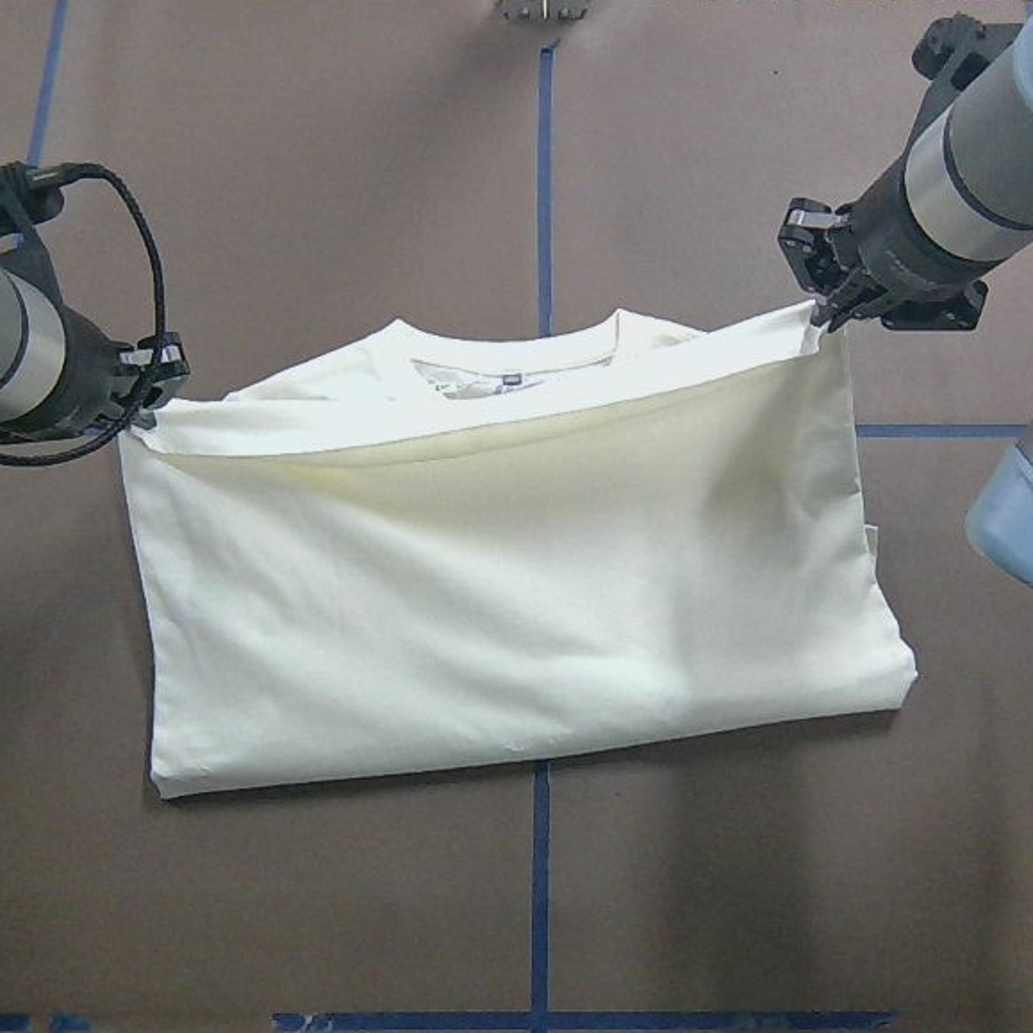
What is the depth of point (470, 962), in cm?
76.8
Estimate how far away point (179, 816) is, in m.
0.795
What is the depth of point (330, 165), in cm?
98.0
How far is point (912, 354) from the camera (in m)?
0.928
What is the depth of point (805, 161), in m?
0.983
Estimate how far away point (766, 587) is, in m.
0.833
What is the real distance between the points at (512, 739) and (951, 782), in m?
0.288
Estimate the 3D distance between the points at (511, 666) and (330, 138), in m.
0.466
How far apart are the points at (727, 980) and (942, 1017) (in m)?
0.133
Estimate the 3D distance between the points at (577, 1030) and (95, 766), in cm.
35.2
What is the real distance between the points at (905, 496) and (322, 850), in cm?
46.7
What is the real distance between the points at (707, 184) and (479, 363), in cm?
23.9
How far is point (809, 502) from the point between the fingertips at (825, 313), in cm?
13.0
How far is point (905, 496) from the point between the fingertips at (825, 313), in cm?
16.3
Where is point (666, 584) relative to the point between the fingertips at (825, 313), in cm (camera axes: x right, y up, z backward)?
-9.7, -17.3, -5.2
